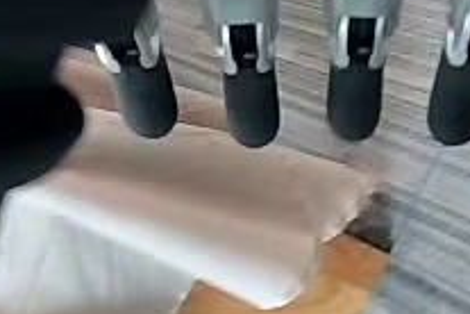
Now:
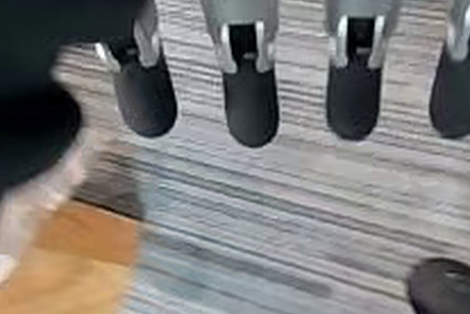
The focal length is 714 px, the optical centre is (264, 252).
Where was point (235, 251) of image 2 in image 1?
[468, 296]
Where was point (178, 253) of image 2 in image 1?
[415, 288]
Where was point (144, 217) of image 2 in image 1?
[390, 251]
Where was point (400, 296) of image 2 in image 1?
out of view
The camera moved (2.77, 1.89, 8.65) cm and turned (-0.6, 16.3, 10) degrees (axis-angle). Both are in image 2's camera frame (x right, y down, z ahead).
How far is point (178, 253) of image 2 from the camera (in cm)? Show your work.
Match in image 1: (415, 288)
Lens distortion: small
With the camera's turn undone = (415, 288) rotated by (0.6, -16.3, -10) degrees = (214, 271)
Parallax in x = 214 − 178 = 36 px
Pixels from centre = 214 − 264 = -50 px
Depth = (focal length × move right − pixels from centre × move ahead) / parallax = (714 × 2.77 − (-50) × 8.65) / 36 = (1977.78 − (-432.5)) / 36 = 2410.28 / 36 = 67.0 cm
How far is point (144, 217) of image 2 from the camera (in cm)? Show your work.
Match in image 1: (390, 251)
Lens distortion: small
With the camera's turn undone = (390, 251) rotated by (0.6, -16.3, -10) degrees = (184, 240)
Parallax in x = 184 − 144 = 40 px
Pixels from centre = 184 − 264 = -80 px
Depth = (focal length × move right − pixels from centre × move ahead) / parallax = (714 × 2.77 − (-80) × 8.65) / 40 = (1977.78 − (-692)) / 40 = 2669.78 / 40 = 66.7 cm
